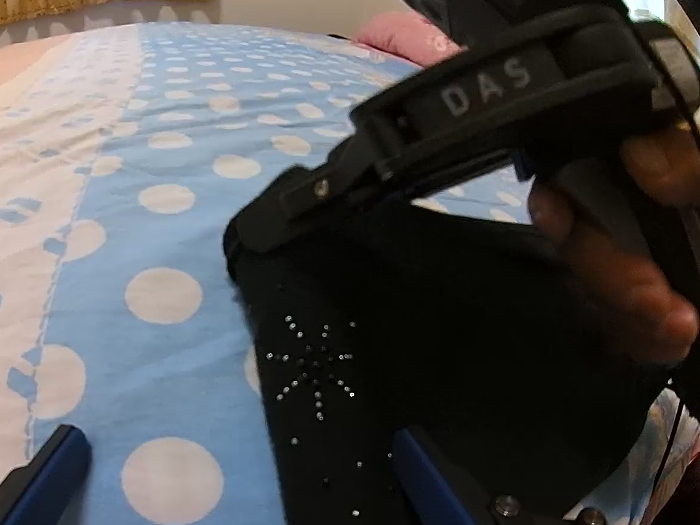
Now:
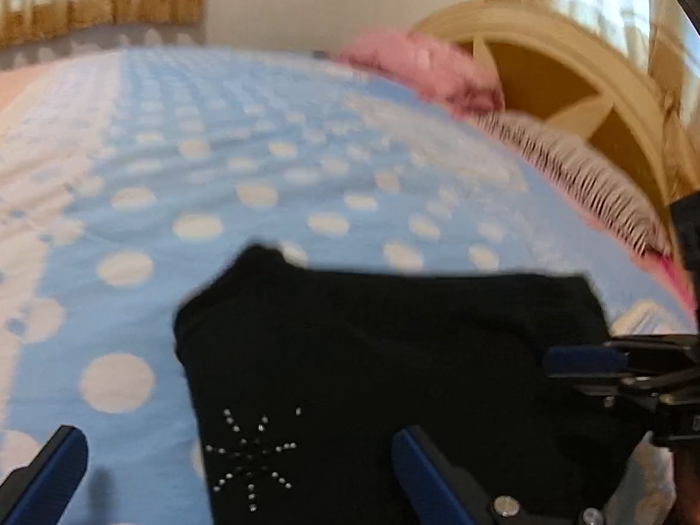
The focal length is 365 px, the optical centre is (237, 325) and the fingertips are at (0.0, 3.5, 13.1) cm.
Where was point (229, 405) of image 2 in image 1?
[289, 313]
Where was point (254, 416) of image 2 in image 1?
[315, 324]
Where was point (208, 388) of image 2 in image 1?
[265, 297]
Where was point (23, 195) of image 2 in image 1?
[54, 137]
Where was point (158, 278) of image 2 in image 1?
[200, 207]
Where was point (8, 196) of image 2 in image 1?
[38, 139]
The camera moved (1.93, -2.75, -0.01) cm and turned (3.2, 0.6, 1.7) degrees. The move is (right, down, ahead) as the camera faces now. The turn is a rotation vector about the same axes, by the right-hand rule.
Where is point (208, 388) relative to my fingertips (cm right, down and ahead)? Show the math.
Same point in image 1: (265, 297)
Lens distortion: small
Corrected for the turn = (265, 297) rotated by (-3.2, -0.6, -1.7) degrees = (261, 317)
Shift in y = 317 - 388 = -71 px
Pixels from centre = 317 - 325 = -8 px
Depth = (focal length * move down - pixels from centre * move ahead) / shift = (365 * (-2.75) - (-8) * (-0.01)) / (-71) = (-1003.75 - 0.08) / (-71) = -1003.83 / (-71) = 14.1 cm
Right of the camera = (x - centre x) * depth / focal length = (208 - 237) * 14.1 / 365 = -1.1 cm
Down from the camera = (y - centre y) * depth / focal length = (388 - 325) * 14.1 / 365 = 2.4 cm
From the fingertips = (right, down, depth) - fingertips = (-1.1, 2.4, 14.1) - (0.0, 3.5, 13.1) = (-1.1, -1.1, 1.0) cm
If I closed now, would that point be between the fingertips? maybe
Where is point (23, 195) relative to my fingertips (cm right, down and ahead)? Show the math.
Same point in image 1: (54, 137)
Lens distortion: too large to triangulate
Depth ~ 24.4 cm
Right of the camera ~ -17.2 cm
Down from the camera ~ -10.5 cm
From the fingertips = (right, down, depth) - fingertips = (-17.2, -10.5, 24.4) - (0.0, 3.5, 13.1) = (-17.2, -14.0, 11.3) cm
If I closed now, would that point be between the fingertips? no
